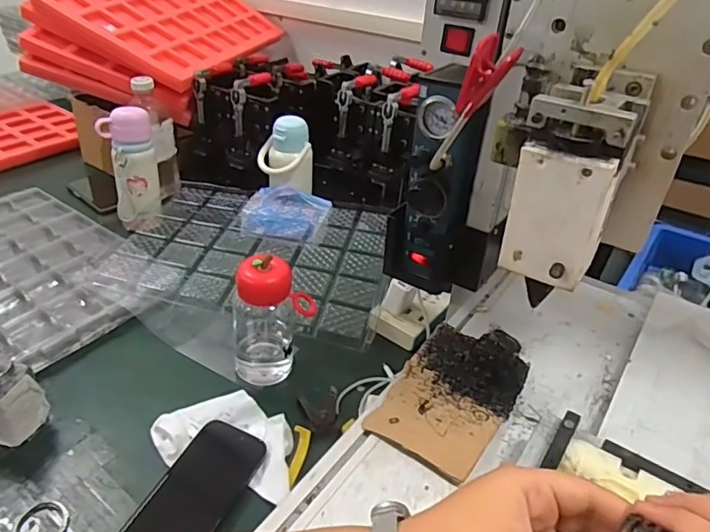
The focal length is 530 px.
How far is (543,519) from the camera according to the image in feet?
0.927

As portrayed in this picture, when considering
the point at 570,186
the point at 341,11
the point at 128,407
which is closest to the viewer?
the point at 570,186

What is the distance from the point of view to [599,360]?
554 millimetres

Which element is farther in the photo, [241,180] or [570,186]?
[241,180]

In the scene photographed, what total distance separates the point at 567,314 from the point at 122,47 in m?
0.918

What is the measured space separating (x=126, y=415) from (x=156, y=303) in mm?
198

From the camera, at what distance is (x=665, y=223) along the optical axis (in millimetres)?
932

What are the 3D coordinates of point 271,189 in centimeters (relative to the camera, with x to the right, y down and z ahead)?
(-15.9, -14.5, 99.6)

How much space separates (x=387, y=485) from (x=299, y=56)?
1224 mm

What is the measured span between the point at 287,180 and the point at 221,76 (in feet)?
0.830

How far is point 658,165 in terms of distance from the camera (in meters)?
0.387

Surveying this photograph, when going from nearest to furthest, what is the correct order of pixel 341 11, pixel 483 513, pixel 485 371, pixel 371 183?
1. pixel 483 513
2. pixel 485 371
3. pixel 371 183
4. pixel 341 11

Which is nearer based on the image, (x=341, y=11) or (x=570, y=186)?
(x=570, y=186)

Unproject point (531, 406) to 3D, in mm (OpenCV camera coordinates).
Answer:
(157, 126, 493)

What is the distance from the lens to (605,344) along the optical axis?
57.4 cm

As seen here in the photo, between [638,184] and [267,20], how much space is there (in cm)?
119.1

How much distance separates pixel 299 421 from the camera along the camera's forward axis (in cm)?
63.5

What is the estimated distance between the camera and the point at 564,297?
0.623 m

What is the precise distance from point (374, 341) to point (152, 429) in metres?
0.300

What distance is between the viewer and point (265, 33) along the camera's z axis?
127.4 centimetres

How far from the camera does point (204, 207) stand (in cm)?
92.3

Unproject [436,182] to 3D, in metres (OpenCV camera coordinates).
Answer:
(0.085, -0.089, 0.569)

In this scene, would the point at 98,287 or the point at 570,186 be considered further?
the point at 98,287
